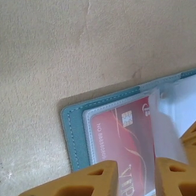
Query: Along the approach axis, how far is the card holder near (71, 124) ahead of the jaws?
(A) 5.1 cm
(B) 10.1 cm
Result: (A)
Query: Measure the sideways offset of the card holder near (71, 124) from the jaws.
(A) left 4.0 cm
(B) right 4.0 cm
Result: (A)
